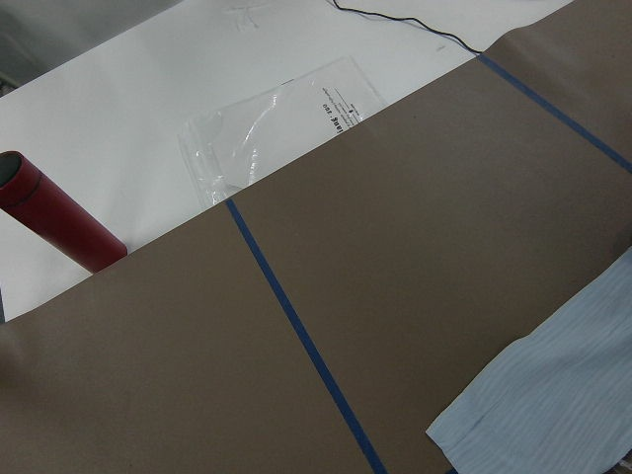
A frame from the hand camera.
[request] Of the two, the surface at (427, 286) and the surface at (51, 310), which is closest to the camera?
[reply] the surface at (427, 286)
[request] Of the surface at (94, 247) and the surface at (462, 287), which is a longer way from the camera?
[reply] the surface at (94, 247)
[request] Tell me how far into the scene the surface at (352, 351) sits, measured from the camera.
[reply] roughly 462 millimeters
